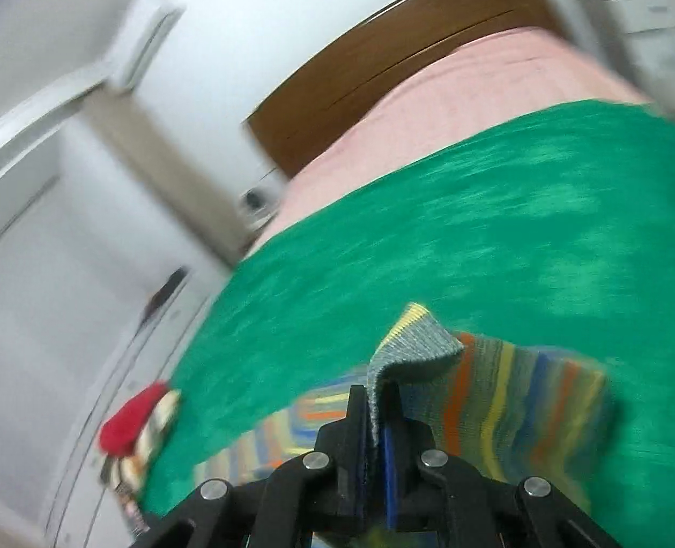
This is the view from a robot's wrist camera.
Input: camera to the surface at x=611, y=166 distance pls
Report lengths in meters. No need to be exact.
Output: 0.41 metres.
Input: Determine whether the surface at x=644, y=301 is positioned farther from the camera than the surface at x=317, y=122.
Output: No.
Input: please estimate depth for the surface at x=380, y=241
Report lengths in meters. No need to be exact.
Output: 0.76 metres.
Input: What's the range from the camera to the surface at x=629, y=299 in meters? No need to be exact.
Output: 0.26 metres.
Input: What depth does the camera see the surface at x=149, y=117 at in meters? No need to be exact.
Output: 2.41 metres.
